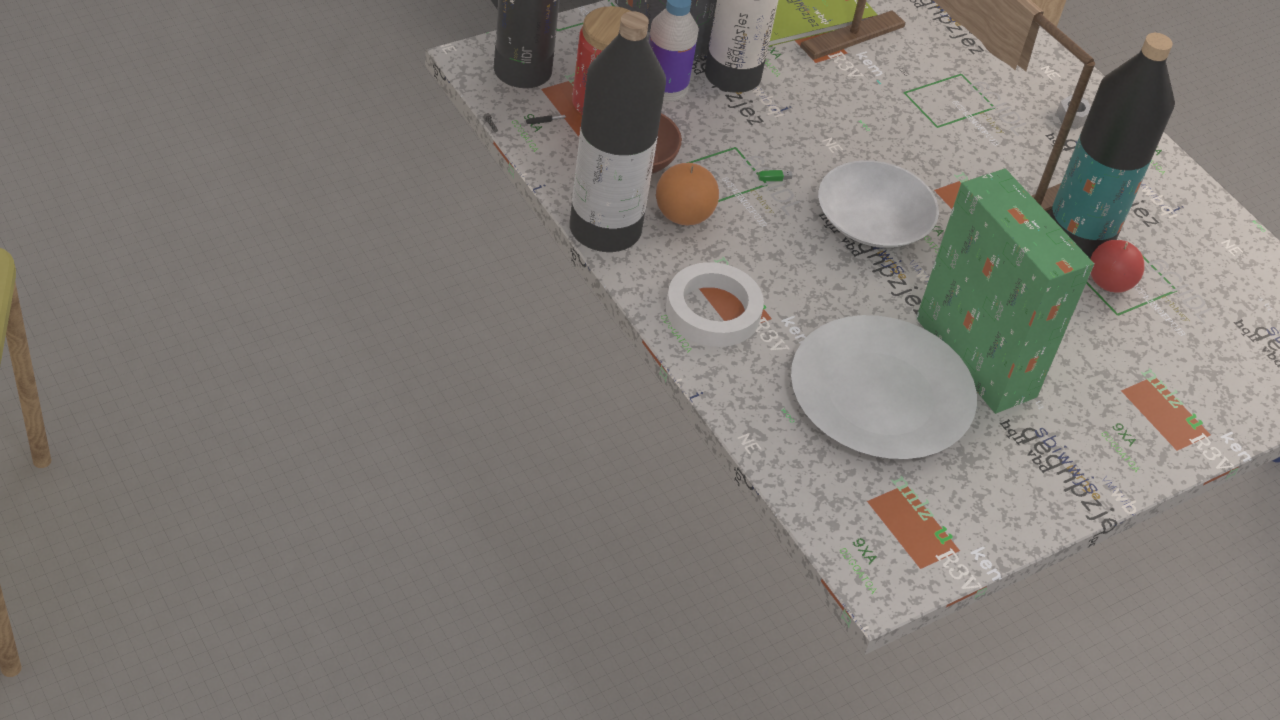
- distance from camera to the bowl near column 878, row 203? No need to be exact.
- 2.3 m
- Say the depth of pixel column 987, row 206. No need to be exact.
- 2.0 m
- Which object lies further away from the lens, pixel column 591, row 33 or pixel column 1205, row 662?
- Pixel column 1205, row 662
